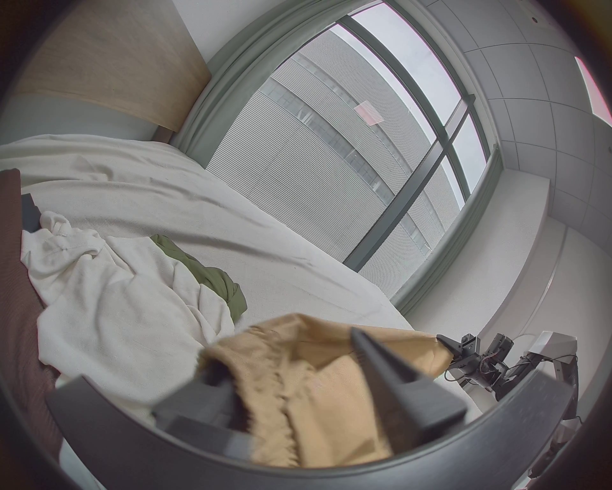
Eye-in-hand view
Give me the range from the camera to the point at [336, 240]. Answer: 135.2 centimetres.
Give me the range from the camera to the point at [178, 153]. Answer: 64.8 centimetres.
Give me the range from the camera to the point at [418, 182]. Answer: 122.4 centimetres.
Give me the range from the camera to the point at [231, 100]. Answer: 66.2 centimetres.
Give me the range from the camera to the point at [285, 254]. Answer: 55.6 centimetres.
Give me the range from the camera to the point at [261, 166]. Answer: 98.2 centimetres.
